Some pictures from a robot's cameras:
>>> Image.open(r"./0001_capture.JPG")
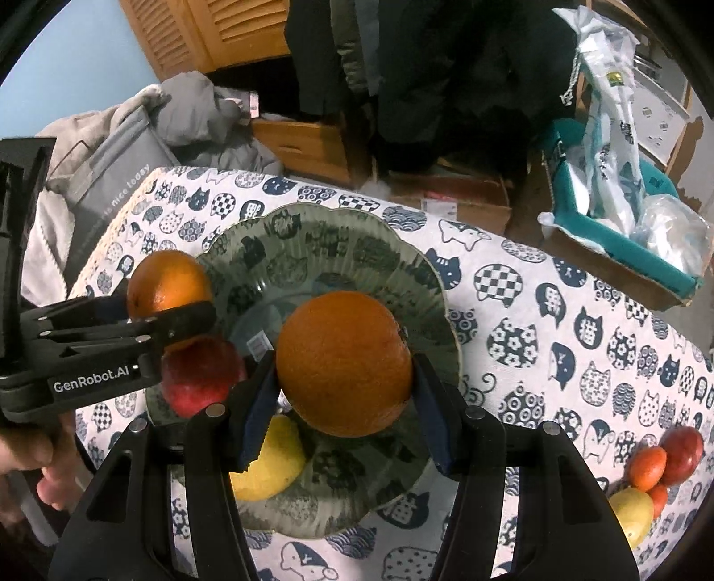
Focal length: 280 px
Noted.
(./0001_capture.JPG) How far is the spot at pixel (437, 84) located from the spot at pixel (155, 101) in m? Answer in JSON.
{"estimate_m": 0.617}
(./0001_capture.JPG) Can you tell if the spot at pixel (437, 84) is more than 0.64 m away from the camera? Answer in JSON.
{"estimate": false}
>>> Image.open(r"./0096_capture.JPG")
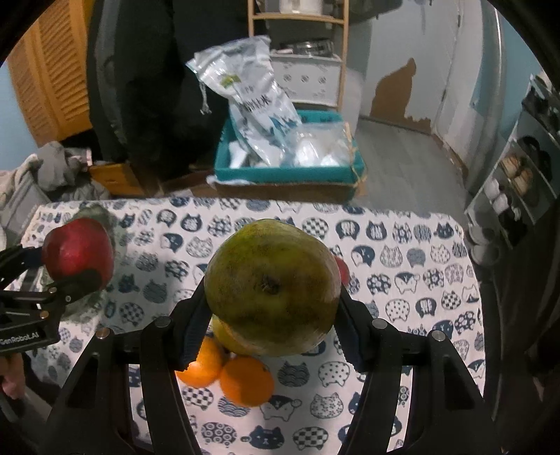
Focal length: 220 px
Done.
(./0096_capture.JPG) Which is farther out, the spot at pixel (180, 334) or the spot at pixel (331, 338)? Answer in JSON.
{"estimate": "spot at pixel (331, 338)"}
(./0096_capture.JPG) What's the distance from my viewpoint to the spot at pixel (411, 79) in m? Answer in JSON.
{"estimate_m": 1.011}
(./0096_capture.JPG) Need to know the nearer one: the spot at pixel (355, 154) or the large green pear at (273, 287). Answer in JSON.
{"estimate": "large green pear at (273, 287)"}
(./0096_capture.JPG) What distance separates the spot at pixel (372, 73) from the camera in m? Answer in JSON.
{"estimate_m": 1.065}
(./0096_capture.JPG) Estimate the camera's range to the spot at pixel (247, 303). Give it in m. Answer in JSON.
{"estimate_m": 0.077}
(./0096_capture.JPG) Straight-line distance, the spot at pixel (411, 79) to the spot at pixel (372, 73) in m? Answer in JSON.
{"estimate_m": 0.308}
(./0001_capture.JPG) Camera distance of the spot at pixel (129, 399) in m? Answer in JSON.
{"estimate_m": 0.219}
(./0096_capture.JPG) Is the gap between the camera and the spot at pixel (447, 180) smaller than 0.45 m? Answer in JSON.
{"estimate": false}
